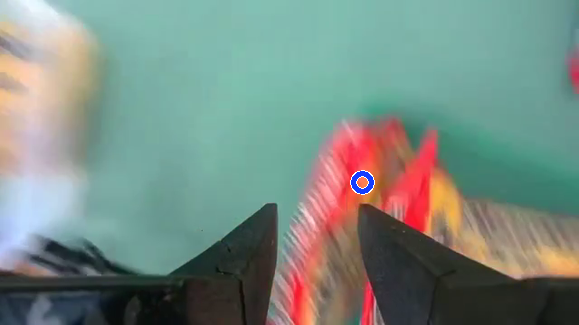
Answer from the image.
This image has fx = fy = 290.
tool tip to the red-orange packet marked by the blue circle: 3.9 inches
